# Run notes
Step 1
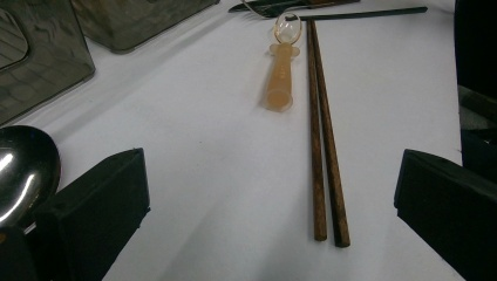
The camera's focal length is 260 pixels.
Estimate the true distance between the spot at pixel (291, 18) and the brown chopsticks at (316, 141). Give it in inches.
6.8 in
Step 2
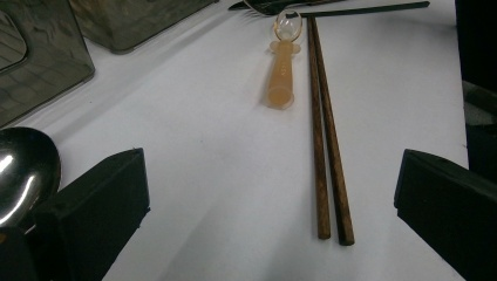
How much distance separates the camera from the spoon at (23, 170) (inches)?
4.6 in
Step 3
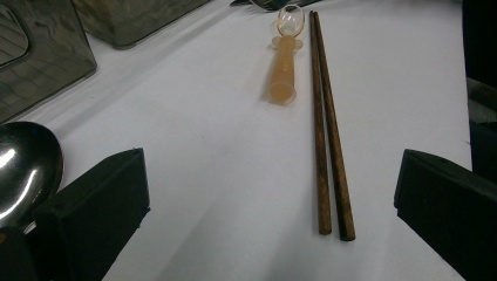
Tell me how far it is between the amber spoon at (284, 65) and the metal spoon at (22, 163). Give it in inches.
6.6 in
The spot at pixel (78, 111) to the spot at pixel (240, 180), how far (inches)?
4.4 in
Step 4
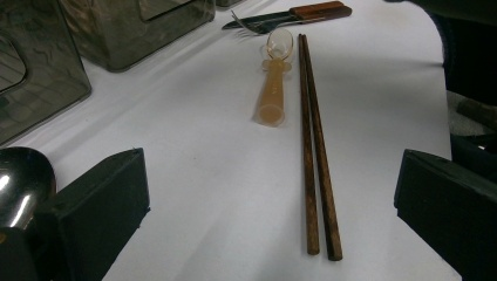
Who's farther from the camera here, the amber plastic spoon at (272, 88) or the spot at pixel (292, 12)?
the spot at pixel (292, 12)
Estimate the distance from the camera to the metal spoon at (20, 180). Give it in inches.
4.8 in
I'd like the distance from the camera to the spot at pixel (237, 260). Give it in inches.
5.0 in
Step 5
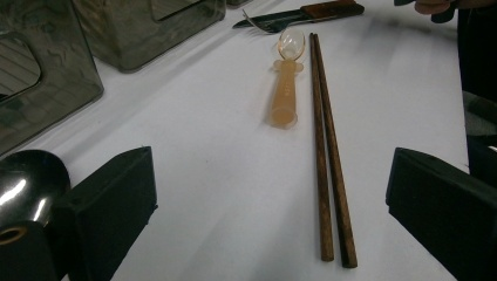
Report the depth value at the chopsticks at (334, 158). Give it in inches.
6.8 in
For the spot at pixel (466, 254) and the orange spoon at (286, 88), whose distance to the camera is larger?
the orange spoon at (286, 88)
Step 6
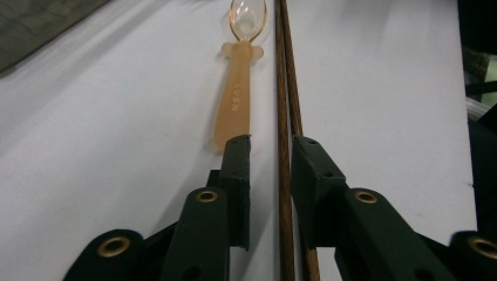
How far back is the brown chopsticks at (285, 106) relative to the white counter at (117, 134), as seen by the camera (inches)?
0.9 in
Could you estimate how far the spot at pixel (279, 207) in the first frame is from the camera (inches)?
5.6 in
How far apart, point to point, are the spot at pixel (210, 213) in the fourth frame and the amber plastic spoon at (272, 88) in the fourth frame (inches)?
4.3 in
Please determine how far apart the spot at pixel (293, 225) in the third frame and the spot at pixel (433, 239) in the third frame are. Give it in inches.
2.8 in
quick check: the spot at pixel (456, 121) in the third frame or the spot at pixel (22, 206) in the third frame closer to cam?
the spot at pixel (22, 206) in the third frame
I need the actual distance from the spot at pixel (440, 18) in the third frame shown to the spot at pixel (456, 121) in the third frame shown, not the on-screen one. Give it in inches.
8.2 in
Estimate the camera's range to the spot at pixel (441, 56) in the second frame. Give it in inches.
10.9 in
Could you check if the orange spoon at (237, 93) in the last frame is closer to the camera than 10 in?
yes
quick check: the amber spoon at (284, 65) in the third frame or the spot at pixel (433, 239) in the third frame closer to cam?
the spot at pixel (433, 239) in the third frame
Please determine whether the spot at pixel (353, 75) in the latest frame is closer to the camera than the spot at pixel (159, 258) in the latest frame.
no
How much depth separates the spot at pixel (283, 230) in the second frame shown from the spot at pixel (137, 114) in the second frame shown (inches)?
1.4 in
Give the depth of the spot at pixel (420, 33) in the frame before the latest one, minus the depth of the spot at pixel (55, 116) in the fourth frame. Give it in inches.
6.8 in
